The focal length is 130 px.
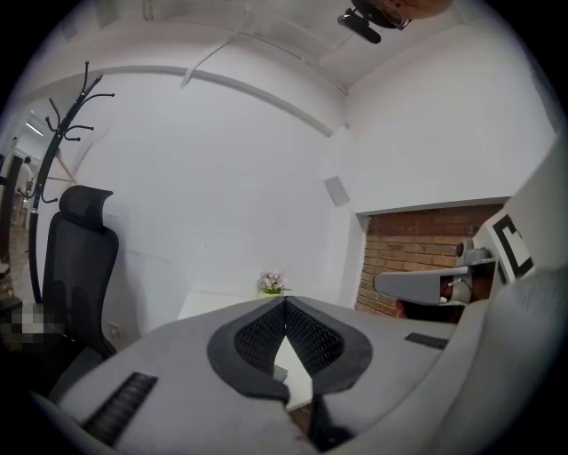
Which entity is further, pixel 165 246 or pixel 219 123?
pixel 219 123

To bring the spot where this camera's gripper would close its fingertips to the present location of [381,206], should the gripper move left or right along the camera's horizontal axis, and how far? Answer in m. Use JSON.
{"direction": "right", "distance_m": 0.630}

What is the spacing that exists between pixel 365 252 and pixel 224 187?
3.585 ft

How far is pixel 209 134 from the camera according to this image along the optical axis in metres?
0.662

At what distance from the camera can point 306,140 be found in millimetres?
982

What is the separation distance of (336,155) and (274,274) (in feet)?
3.256

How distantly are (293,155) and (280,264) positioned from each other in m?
0.771

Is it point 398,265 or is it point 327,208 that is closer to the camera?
point 398,265

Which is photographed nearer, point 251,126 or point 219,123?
point 219,123

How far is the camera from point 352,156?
99.0cm

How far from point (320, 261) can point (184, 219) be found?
92.8 centimetres

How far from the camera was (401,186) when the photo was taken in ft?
2.183

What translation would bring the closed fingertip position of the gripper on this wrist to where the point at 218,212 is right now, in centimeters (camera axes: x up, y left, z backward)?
(13.3, 37.1, -57.5)

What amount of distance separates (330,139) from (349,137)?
17.2cm

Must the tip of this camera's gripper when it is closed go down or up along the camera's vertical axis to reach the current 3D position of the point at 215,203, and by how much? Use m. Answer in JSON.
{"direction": "up", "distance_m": 0.187}

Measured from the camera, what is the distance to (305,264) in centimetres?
91.0

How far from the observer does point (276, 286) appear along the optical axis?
65.0cm

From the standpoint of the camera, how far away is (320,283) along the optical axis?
96.5 centimetres

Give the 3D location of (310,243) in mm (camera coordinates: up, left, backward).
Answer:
(-111, -177, -936)

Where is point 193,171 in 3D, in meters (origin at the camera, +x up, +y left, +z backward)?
(0.308, 0.511, -0.624)

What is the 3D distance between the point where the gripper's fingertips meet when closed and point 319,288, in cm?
98.1

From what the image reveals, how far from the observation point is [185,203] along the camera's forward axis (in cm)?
60.8

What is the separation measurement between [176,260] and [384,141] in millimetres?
1589

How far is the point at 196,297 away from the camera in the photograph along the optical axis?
559mm

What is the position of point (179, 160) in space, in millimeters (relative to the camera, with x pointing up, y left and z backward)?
(377, 592, -590)
